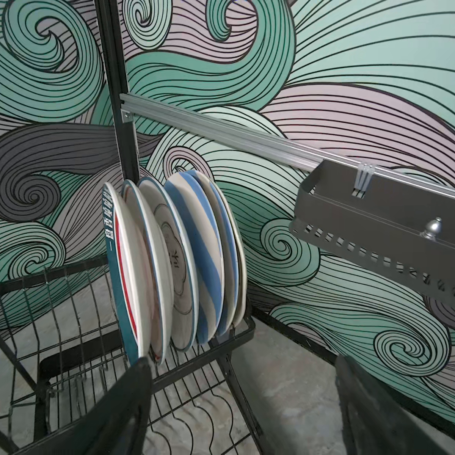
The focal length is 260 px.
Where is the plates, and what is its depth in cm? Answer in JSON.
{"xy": [175, 263], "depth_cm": 25.4}
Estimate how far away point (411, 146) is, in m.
0.35
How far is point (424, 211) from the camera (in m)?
0.34
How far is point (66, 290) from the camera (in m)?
0.65
